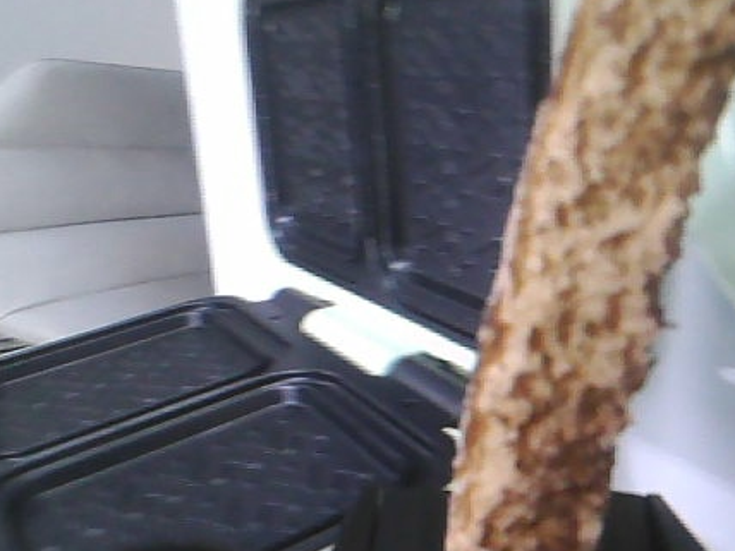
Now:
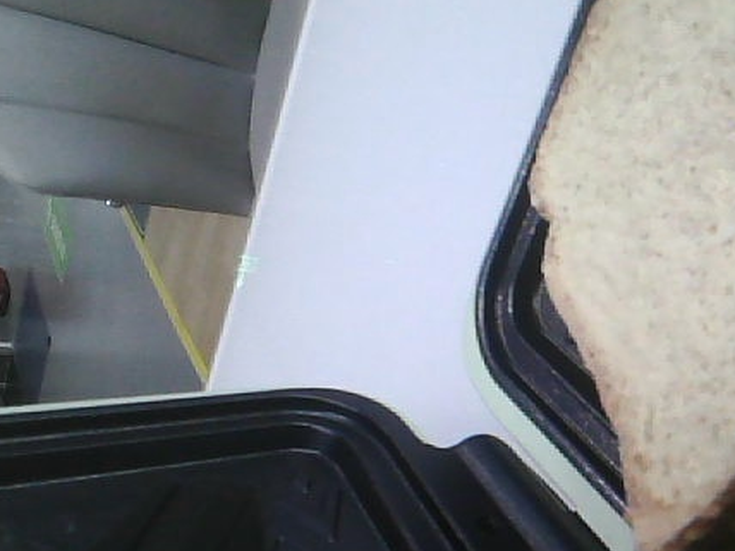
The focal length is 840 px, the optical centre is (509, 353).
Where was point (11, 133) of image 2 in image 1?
[67, 321]
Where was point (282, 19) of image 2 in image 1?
hidden
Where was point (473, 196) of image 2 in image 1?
hidden
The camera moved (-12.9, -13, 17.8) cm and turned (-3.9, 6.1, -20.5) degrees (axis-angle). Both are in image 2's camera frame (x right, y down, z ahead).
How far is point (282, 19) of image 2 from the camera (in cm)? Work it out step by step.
Same point in image 1: hidden, so can't triangulate
Depth by eye ≈ 126.8 cm
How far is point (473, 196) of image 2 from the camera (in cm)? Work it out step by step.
Same point in image 1: hidden, so can't triangulate
Depth by eye ≈ 35.0 cm
